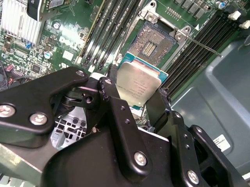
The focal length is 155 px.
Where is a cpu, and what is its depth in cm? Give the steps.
Position in the image: (138, 87)
Edge pixels: (117, 71), (154, 93)
Apparent span = sqrt((154 - 117)^2 + (93 - 71)^2) = 43 px
Actual span: about 4.2 cm
Distance = focal length * actual span / apparent span = 155 * 4.2 / 43 = 15.1 cm
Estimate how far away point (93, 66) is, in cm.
21.8
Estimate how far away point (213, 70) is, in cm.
22.3
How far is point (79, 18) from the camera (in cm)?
19.5
